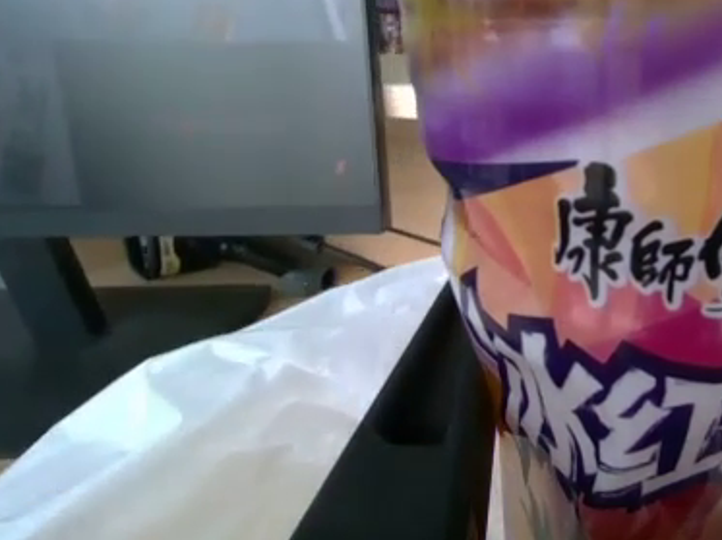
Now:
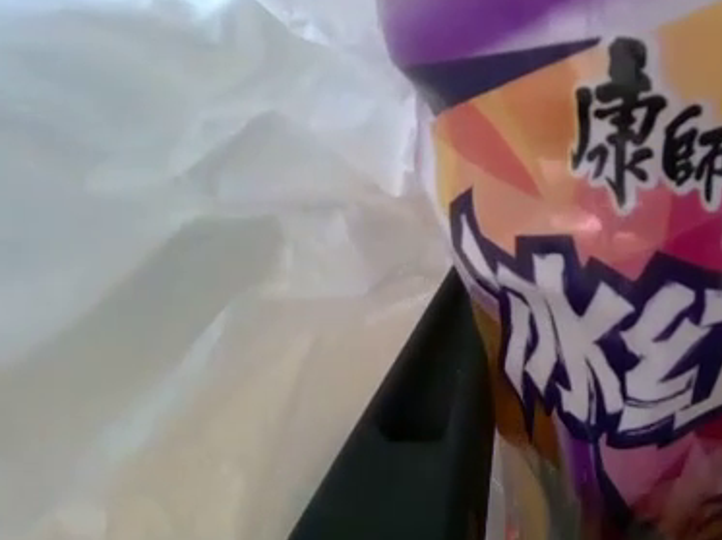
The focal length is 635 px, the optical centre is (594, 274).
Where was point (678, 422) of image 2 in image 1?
moved
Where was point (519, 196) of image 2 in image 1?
moved
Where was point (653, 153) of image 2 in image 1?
moved
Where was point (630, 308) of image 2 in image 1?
moved
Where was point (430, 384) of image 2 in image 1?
on the gripper
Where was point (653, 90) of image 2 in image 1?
moved
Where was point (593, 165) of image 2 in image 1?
moved
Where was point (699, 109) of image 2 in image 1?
moved
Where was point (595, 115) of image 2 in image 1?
moved
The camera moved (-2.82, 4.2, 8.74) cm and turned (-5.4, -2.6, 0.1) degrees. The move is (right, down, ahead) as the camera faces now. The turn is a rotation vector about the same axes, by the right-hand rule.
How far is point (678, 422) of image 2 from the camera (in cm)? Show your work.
Match in image 1: it moved, so can't triangulate
Estimated depth ≈ 7.4 cm
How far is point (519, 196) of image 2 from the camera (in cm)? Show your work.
Match in image 1: it moved, so can't triangulate
Estimated depth ≈ 6.4 cm
